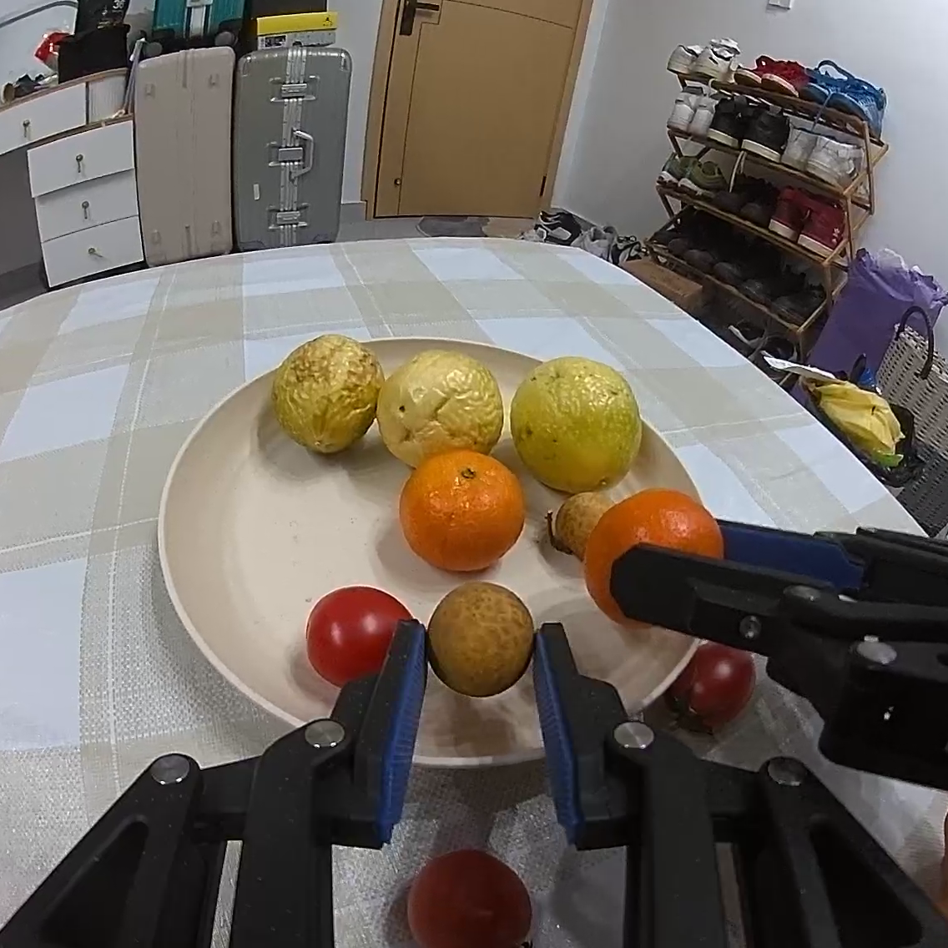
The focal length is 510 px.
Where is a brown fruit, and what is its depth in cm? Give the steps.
Pixel: (481, 629)
Endpoints: (481, 582), (481, 697)
Span in pixels = 697 − 582 = 115 px
Physical span ≈ 2.9 cm
Depth = focal length × physical span ÷ span in pixels = 510 × 2.9 ÷ 115 = 12.9 cm
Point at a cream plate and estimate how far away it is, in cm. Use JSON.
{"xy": [267, 524], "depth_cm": 21.9}
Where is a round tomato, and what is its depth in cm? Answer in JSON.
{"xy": [717, 682], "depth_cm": 17.0}
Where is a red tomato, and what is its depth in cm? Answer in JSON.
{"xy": [350, 626], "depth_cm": 15.6}
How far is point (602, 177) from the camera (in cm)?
271.7
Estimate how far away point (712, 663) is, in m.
0.175
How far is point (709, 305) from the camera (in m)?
1.859
